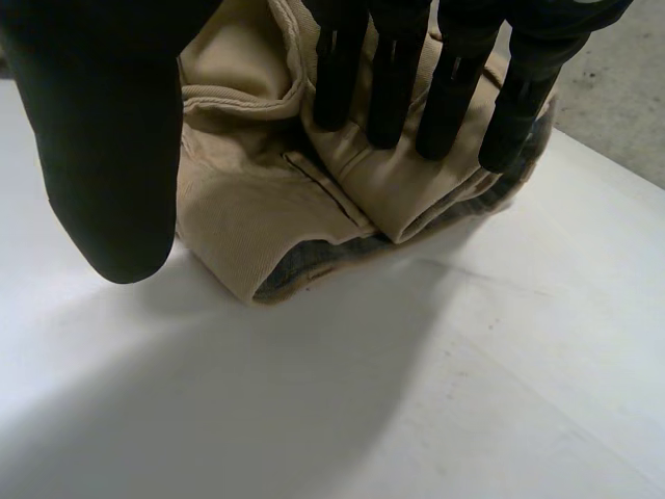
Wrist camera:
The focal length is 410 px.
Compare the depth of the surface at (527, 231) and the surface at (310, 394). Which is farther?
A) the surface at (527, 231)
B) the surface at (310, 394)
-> A
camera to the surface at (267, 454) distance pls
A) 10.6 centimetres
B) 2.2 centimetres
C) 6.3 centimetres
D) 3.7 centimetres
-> A
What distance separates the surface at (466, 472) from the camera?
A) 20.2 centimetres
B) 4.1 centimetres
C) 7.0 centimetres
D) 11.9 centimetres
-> D
